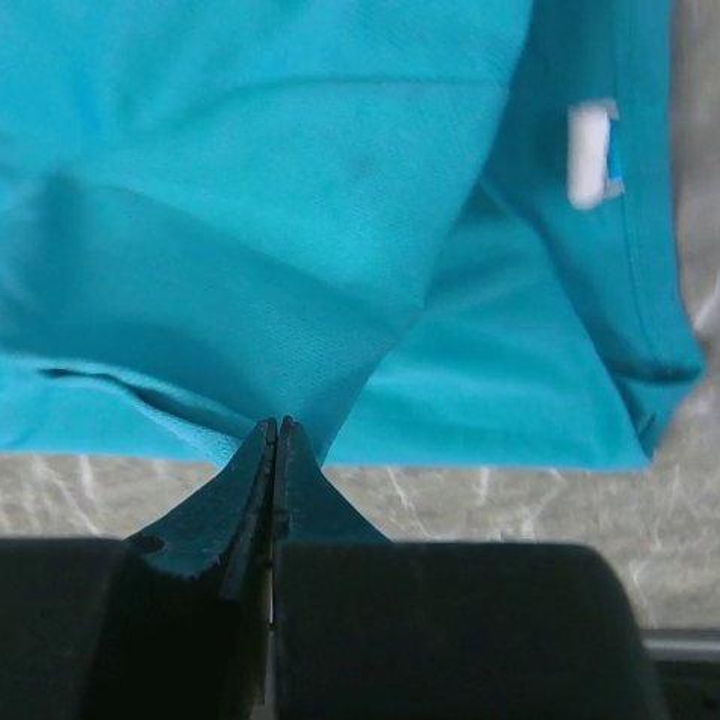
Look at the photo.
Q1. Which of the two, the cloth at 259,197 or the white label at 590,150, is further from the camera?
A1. The cloth is the more distant one.

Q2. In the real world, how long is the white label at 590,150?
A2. 1.2 inches, roughly.

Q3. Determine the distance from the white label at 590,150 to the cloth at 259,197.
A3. About 4.1 inches.

